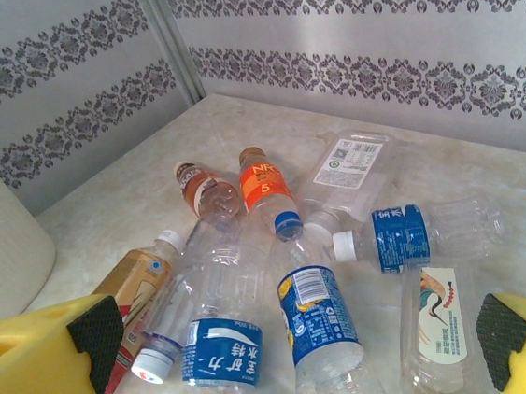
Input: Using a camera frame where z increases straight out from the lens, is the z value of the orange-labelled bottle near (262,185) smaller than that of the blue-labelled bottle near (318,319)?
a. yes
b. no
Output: b
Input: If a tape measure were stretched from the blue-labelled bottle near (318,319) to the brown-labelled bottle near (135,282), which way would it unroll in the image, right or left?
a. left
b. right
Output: a
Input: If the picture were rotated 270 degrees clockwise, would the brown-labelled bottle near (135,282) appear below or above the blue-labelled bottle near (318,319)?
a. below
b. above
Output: a
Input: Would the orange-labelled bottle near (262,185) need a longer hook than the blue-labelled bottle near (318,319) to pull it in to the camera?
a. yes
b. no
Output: a
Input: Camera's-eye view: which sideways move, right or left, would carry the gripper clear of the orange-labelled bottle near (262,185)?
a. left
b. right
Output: b
